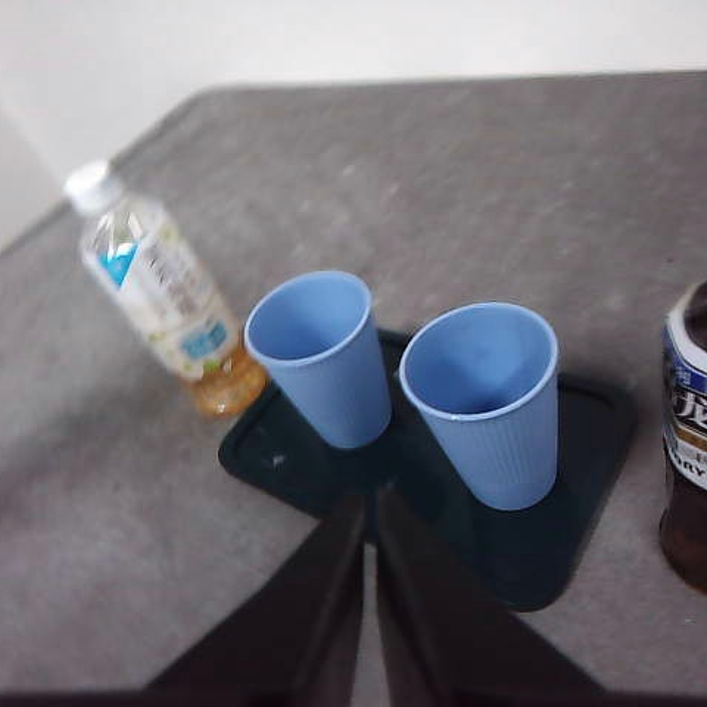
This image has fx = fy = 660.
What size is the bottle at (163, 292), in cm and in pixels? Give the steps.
Actual size: about 20.5 cm
Opposite edges: (77, 169), (244, 407)
Size in pixels = sqrt((244 - 77)^2 + (407 - 169)^2) = 291 px
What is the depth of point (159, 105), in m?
1.07
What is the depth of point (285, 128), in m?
0.85
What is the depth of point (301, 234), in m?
0.67
